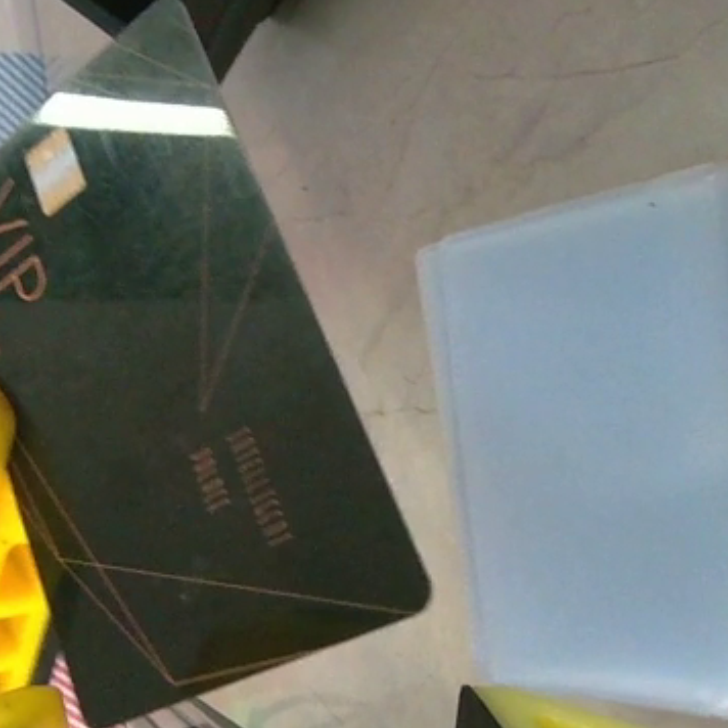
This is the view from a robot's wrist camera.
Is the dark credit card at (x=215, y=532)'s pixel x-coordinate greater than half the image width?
no
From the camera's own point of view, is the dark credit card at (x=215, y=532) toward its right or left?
left
